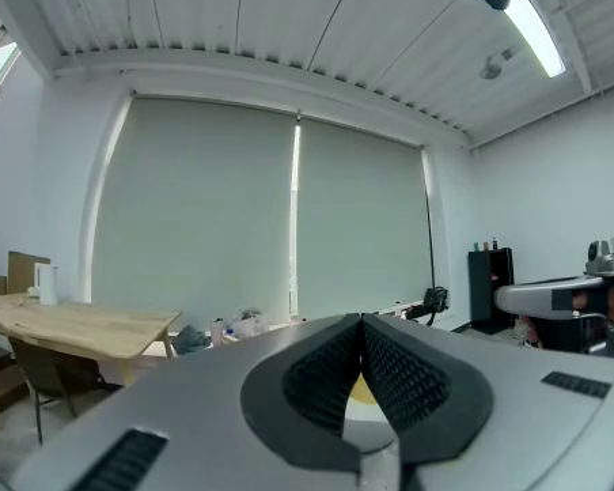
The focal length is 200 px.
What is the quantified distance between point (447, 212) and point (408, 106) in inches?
56.86

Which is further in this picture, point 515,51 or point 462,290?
point 462,290

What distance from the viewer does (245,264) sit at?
178.0cm

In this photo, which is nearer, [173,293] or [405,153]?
[173,293]

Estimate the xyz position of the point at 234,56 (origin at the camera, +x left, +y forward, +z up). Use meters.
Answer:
(0.794, 1.476, 1.707)

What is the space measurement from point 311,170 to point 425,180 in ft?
5.20

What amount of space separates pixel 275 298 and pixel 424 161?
8.159 ft

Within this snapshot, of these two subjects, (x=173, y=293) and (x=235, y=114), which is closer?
(x=173, y=293)

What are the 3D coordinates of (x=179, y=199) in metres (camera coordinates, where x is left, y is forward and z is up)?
(1.079, 1.649, 0.350)

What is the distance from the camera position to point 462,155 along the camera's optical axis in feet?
7.62

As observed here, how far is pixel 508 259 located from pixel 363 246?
1.87 m

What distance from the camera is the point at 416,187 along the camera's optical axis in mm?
2284

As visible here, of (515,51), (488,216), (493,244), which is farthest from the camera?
(488,216)

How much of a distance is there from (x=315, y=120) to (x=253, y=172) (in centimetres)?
88.5

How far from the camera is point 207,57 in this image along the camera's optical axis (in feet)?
4.65

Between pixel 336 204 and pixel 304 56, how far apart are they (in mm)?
1482

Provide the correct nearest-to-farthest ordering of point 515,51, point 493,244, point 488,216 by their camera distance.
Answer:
point 515,51 → point 493,244 → point 488,216

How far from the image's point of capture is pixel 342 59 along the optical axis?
4.776ft

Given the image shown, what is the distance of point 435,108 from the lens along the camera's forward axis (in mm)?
1895

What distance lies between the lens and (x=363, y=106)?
1849 mm

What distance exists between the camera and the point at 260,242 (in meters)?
1.82

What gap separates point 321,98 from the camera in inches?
71.23

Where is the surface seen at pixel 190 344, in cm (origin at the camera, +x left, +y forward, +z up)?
(87.7, 146.6, -74.2)
